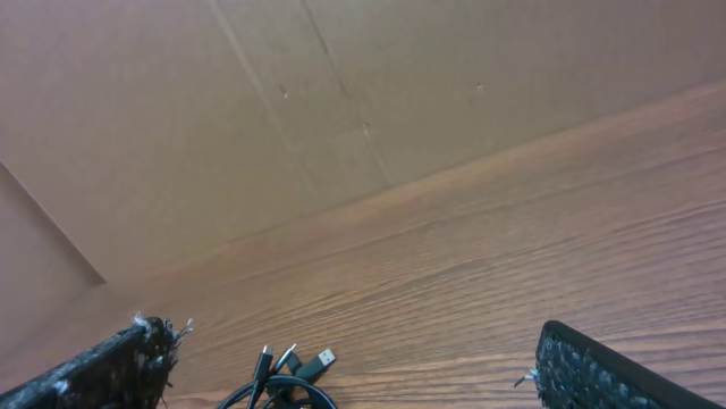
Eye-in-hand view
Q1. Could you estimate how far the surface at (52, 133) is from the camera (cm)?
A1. 75.3

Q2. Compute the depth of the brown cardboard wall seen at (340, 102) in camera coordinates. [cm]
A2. 60.6

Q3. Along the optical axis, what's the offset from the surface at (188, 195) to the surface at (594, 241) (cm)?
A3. -42.3

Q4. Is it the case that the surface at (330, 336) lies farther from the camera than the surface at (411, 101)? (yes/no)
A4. no

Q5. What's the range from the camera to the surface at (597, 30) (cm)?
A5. 48.6

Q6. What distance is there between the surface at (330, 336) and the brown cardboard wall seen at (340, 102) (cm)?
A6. 37.4

